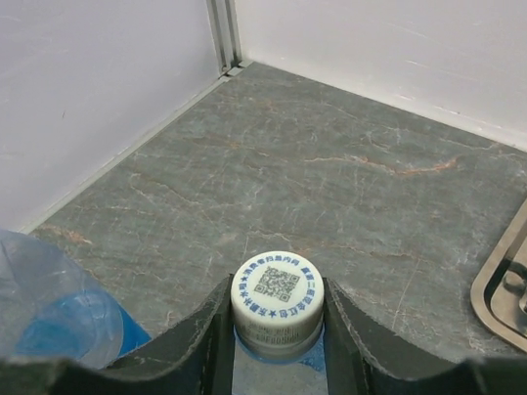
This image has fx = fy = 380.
<question>Which side of the white cap at (x=278, y=288), right or left in the image, would need padding to protect it from a sideways knock against the bottle at (x=40, y=307)? Return JSON.</question>
<answer>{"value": "left"}</answer>
<question>If the robot turns its camera a little to the right, does the bottle at (x=40, y=307) move toward the middle of the view? Return JSON.</question>
<answer>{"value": "no"}</answer>
